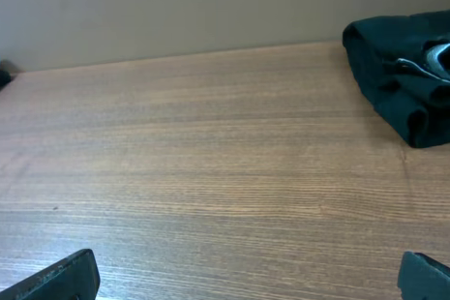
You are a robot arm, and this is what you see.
With respect to the gripper tips, the lateral displacement of the black cloth near (439,111) is 0.168 m right.
The remaining forward travel before the fingers are even with the black cloth near (439,111) is 0.204 m.
